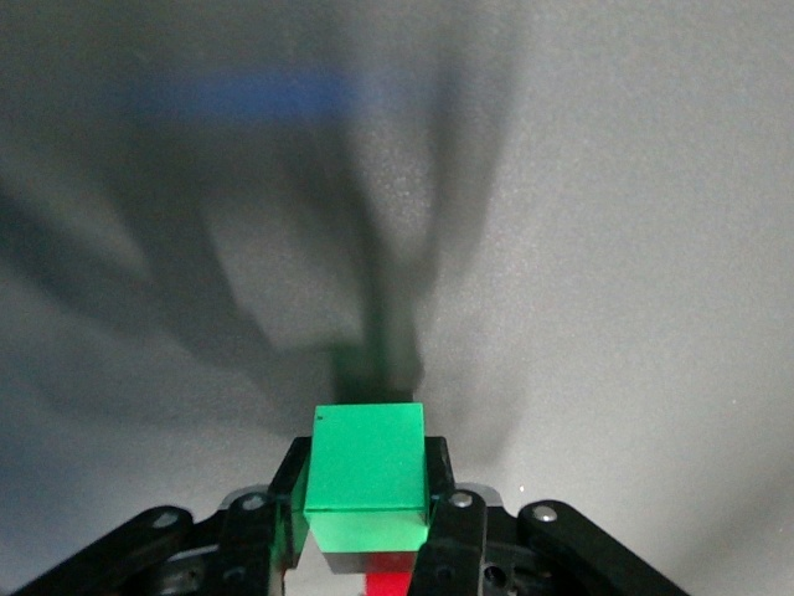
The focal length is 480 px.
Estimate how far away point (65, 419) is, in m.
0.158
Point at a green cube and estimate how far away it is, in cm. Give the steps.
Position in the image: (369, 474)
Opposite edges: (363, 405), (368, 554)
Span in the image = sqrt((368 - 363)^2 + (554 - 405)^2) = 149 px
True span ≈ 4.6 cm
Depth = focal length * true span / span in the image = 480 * 4.6 / 149 = 14.8 cm
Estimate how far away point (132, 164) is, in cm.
10.4
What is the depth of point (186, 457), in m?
0.180
